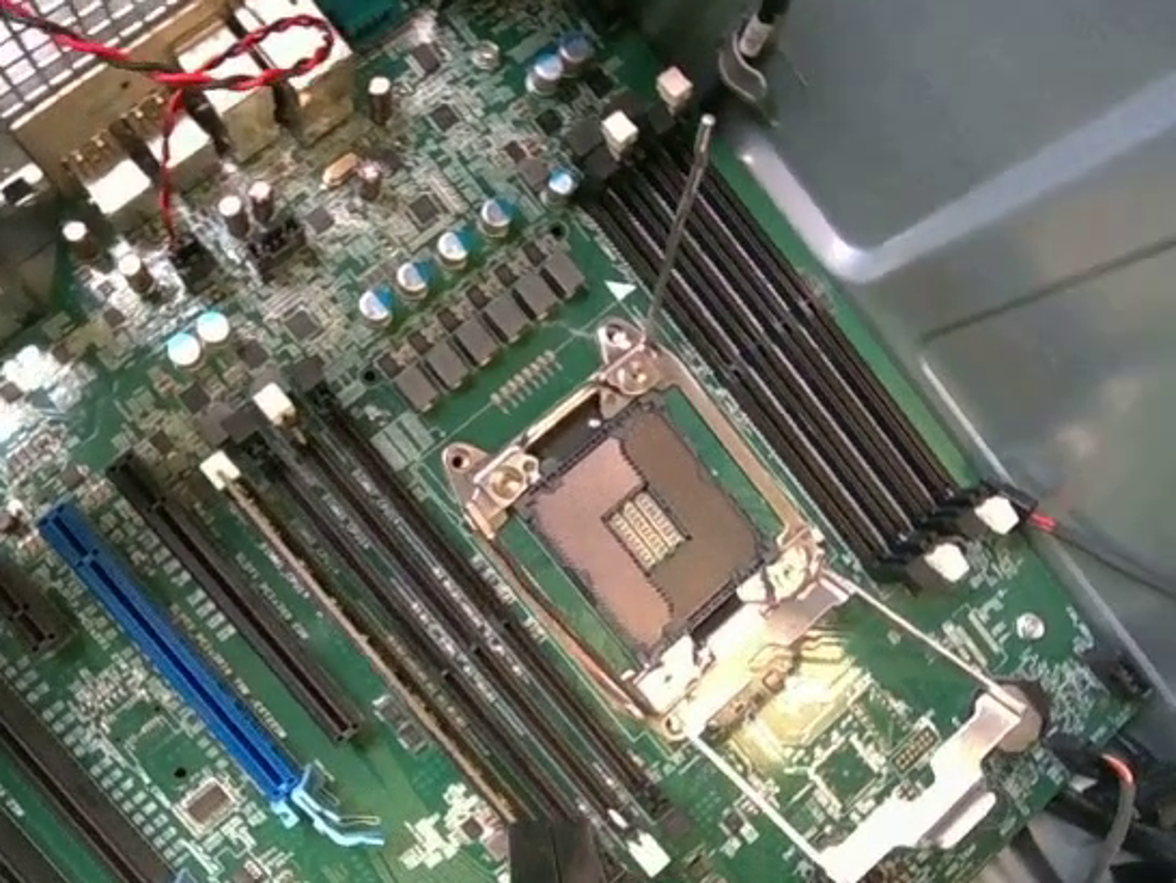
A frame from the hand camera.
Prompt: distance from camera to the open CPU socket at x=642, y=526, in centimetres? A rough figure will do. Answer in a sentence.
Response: The camera sees the open CPU socket at x=642, y=526 at a depth of 23 centimetres.

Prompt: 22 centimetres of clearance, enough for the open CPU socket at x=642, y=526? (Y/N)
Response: Y

